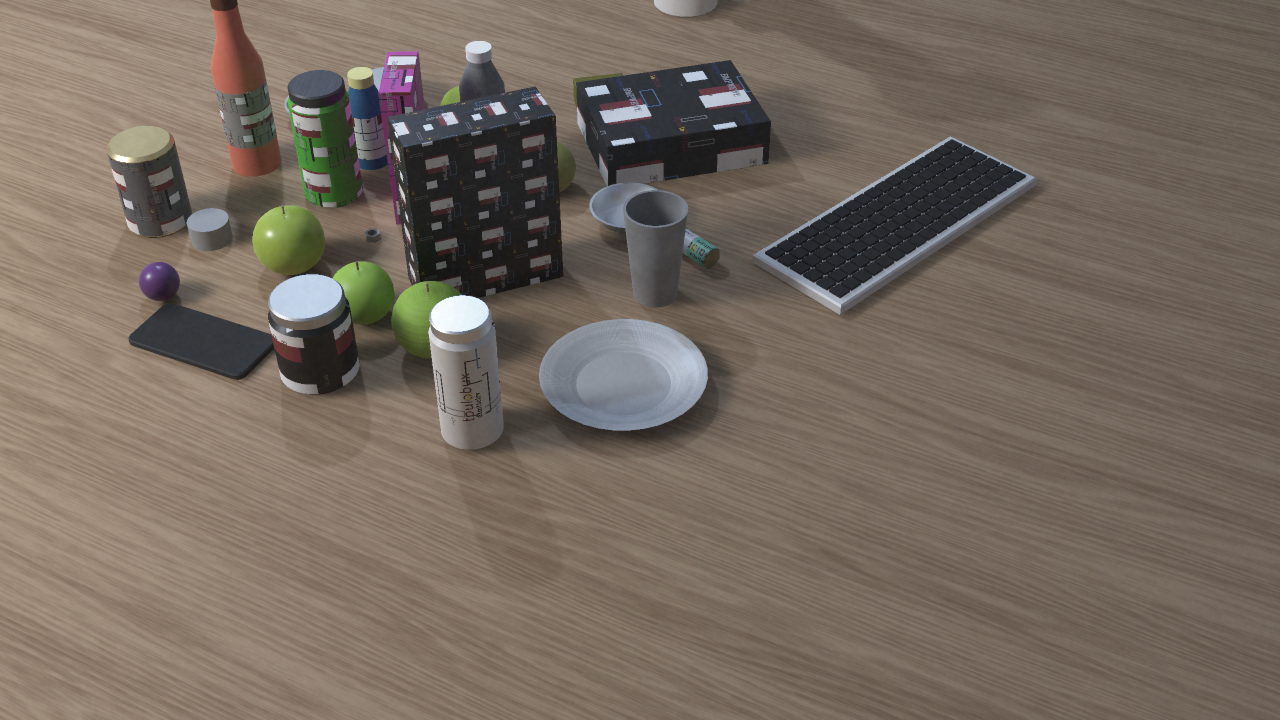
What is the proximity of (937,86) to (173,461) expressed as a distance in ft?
3.609

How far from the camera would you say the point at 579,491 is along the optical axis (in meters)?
1.399

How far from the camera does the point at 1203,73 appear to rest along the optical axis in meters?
1.983

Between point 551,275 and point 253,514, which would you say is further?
point 551,275

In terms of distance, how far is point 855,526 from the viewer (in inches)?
53.68

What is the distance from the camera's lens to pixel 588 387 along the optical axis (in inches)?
59.23

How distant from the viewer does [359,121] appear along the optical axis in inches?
69.69

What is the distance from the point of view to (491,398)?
4.613 ft

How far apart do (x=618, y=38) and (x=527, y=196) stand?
57.8 centimetres

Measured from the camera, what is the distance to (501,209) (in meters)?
1.560

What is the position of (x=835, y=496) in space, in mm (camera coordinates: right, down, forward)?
(184, 129, 1393)

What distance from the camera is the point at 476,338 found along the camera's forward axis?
4.435 feet

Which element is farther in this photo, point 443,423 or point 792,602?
point 443,423

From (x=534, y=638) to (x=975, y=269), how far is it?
2.289ft

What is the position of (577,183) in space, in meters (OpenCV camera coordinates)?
(-0.076, -0.214, 1.791)

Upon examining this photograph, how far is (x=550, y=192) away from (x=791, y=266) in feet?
0.921

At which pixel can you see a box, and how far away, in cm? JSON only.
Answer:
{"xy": [672, 123], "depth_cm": 177.7}

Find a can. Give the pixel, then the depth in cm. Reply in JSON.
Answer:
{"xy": [149, 181], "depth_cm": 165.7}

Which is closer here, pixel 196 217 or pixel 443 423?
pixel 443 423
